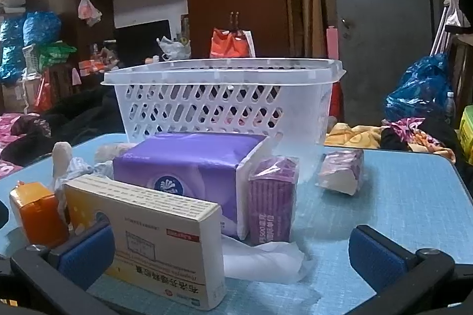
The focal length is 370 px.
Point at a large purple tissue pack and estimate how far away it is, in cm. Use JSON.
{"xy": [188, 175], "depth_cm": 29.1}
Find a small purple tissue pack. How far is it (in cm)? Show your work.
Location: (271, 199)
Opposite edges: (248, 199), (295, 202)
Apparent span = √((295 − 248)² + (202 − 199)²) = 47 px
Actual span ≈ 3.6 cm
Distance from the camera = focal length × actual span ÷ apparent span = 370 × 3.6 ÷ 47 = 28.3 cm
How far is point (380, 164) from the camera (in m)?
0.456
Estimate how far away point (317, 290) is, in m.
0.235
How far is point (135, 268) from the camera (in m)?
0.238
